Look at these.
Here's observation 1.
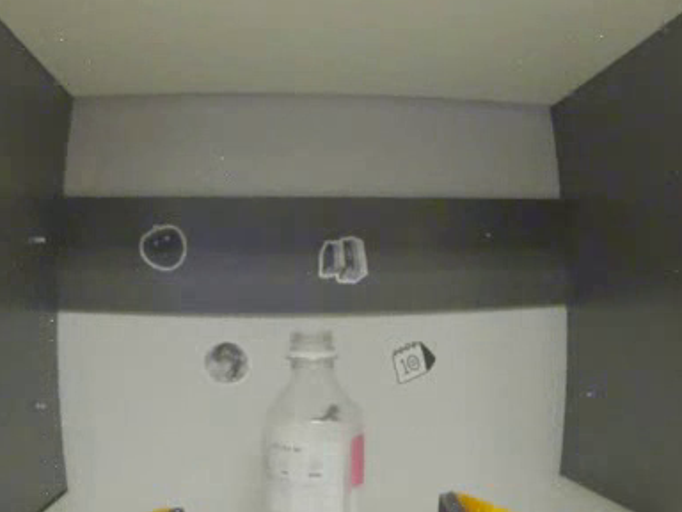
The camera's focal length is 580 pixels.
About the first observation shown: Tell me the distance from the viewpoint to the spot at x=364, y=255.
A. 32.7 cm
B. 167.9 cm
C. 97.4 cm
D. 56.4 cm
D.
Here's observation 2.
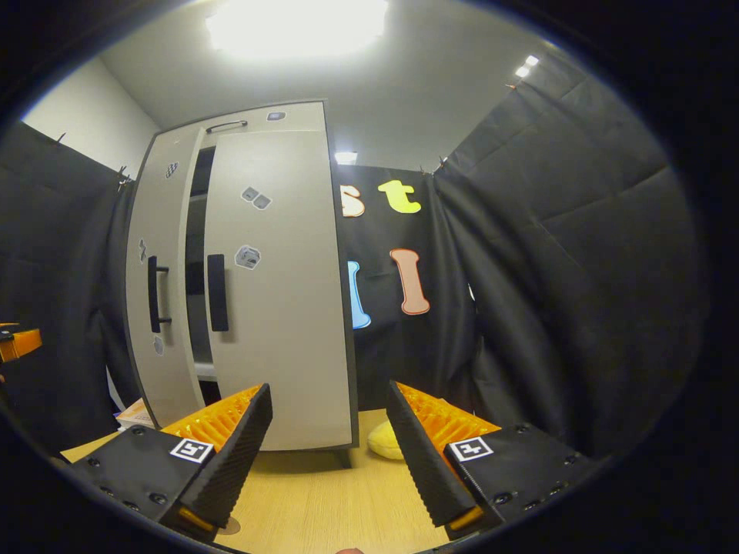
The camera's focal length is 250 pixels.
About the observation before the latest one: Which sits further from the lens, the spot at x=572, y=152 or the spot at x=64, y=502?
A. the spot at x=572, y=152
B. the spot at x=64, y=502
A.
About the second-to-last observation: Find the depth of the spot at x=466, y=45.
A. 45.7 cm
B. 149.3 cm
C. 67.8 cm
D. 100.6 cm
A.
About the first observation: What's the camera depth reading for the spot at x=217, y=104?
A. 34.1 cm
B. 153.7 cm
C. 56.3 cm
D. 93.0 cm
C.
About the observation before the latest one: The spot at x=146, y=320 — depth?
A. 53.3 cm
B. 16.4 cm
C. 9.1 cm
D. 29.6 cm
A.
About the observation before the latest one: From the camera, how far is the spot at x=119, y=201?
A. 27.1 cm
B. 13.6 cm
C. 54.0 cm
C.
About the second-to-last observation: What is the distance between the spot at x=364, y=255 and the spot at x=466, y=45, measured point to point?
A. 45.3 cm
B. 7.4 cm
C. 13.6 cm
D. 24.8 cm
D.
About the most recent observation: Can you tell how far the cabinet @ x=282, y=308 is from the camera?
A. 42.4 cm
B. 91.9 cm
A.
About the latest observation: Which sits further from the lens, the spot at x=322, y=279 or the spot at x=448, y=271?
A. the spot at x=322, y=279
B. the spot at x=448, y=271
B.
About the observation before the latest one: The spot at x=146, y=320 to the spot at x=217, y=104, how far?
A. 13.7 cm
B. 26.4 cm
B.
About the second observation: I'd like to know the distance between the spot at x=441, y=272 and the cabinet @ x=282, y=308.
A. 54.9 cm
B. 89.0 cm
B.
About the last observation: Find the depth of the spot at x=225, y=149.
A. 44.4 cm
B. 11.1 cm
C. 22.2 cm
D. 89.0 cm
A.
